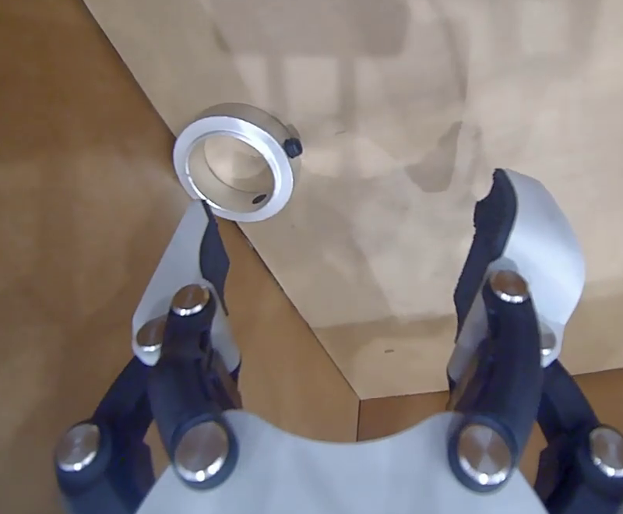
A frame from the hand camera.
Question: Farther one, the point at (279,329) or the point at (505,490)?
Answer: point at (279,329)

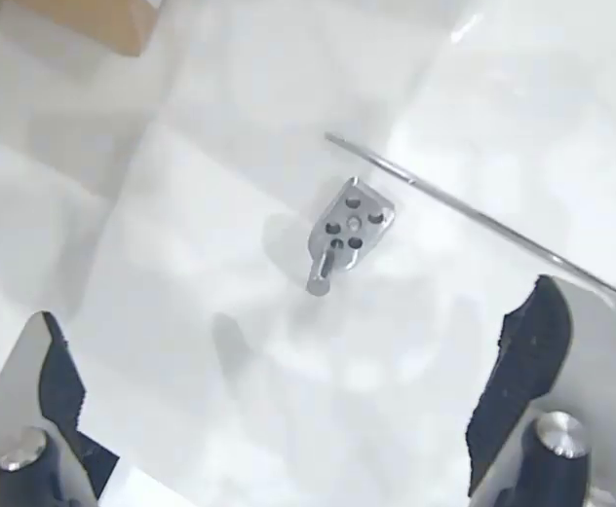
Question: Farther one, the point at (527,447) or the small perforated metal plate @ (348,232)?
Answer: small perforated metal plate @ (348,232)

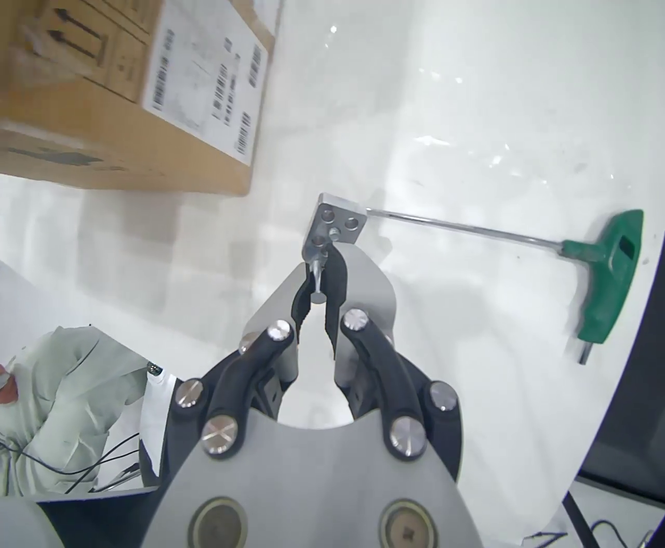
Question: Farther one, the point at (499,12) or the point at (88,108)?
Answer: point at (499,12)

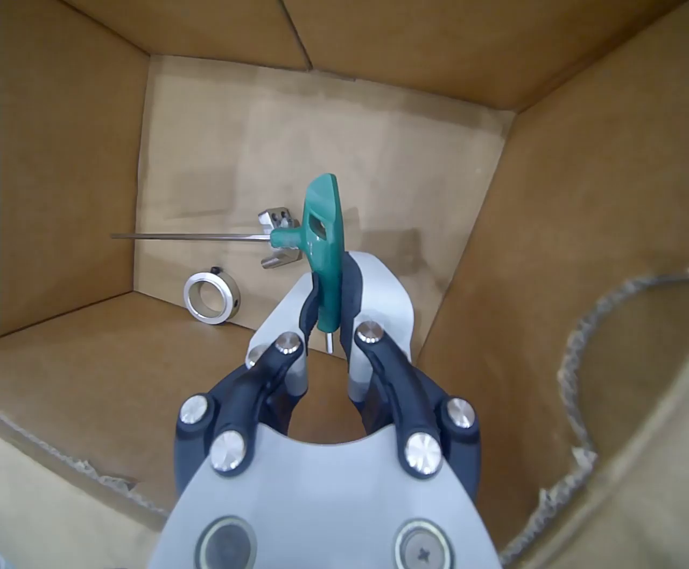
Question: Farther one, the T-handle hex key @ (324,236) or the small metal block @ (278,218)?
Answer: small metal block

